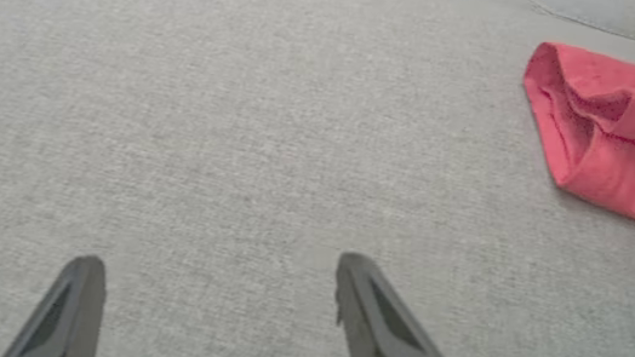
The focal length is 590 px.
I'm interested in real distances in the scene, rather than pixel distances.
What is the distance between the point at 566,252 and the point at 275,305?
10.8cm

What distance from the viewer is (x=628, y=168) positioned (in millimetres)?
244

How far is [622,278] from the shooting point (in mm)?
217

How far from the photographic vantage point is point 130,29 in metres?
0.28

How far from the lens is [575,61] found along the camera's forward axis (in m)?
0.28

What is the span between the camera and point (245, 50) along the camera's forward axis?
28.2 centimetres

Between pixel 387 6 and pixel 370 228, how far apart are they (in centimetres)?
20.8

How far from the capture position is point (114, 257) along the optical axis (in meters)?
0.17

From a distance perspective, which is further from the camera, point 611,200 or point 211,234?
point 611,200

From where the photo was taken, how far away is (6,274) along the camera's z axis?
159 mm

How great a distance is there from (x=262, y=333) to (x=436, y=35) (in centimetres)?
23.5

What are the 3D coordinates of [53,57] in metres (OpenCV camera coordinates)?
(-0.112, -0.052, 0.244)

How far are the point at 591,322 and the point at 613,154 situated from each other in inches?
2.98

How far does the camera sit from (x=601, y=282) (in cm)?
21.3

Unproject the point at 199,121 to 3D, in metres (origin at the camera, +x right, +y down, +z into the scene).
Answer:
(-0.046, -0.022, 0.229)

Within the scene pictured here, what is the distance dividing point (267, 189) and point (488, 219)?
0.08 m

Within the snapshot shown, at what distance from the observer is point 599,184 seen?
0.788ft

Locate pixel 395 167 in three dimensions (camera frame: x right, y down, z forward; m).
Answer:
(0.029, -0.004, 0.235)

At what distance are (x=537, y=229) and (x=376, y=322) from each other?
0.15 m
